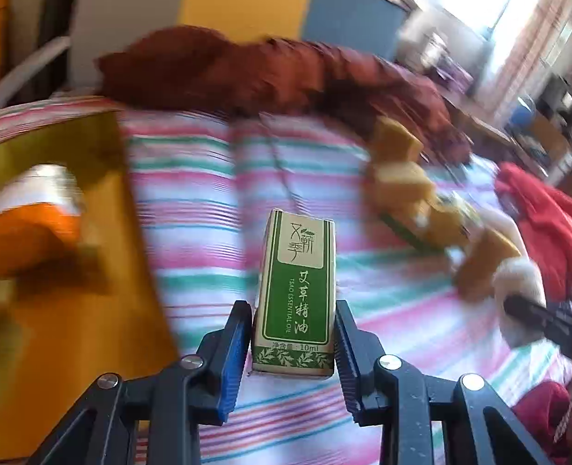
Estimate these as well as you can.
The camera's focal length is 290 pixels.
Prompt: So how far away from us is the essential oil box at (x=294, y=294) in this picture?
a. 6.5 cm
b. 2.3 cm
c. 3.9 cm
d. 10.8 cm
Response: d

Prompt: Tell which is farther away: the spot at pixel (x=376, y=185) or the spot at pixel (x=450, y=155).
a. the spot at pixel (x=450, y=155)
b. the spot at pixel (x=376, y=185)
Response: a

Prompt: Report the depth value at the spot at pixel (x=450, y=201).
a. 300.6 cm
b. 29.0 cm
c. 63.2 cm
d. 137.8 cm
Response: b

